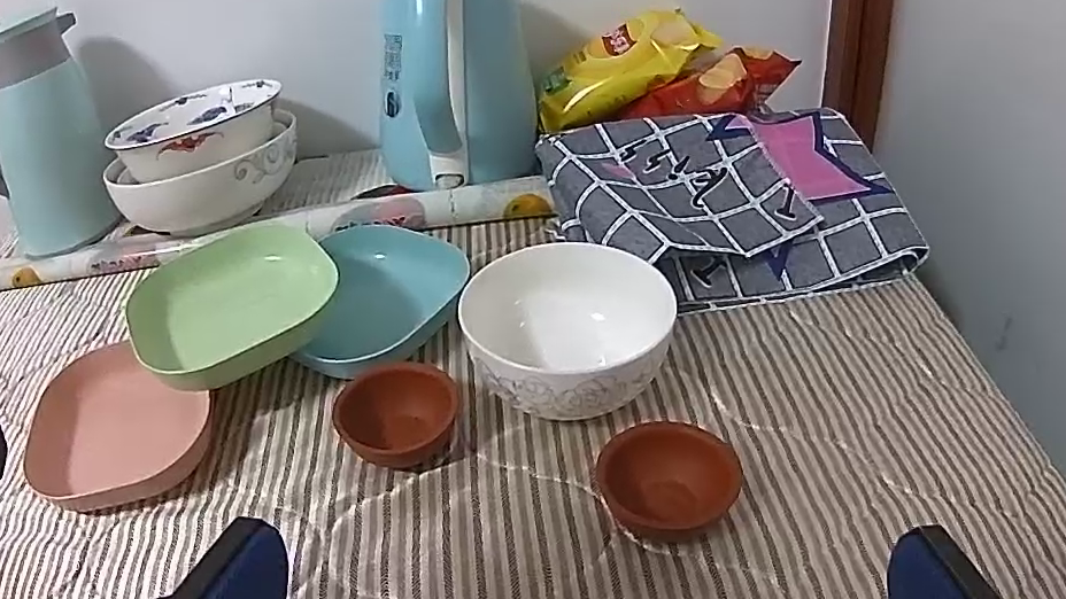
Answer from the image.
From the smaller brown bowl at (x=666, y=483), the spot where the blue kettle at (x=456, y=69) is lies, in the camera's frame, 14.7 cm left, 28.9 cm up and 16.7 cm forward.
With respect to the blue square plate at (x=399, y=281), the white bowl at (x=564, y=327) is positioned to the right in the frame.
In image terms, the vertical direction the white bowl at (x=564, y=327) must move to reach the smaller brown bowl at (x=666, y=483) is down.
